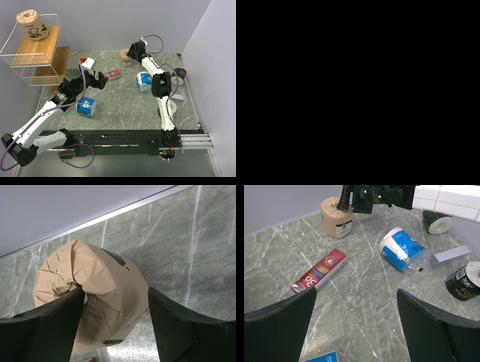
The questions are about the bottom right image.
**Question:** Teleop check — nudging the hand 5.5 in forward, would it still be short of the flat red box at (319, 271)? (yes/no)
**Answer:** yes

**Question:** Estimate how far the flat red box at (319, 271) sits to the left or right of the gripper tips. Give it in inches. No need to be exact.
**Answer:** left by 5

